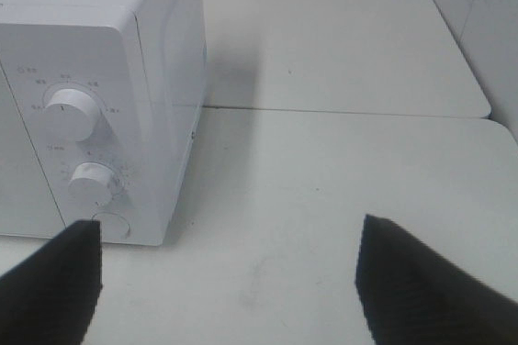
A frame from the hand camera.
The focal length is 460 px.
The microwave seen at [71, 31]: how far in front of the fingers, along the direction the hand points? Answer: 0.209 m
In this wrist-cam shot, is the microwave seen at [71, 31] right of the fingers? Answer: No
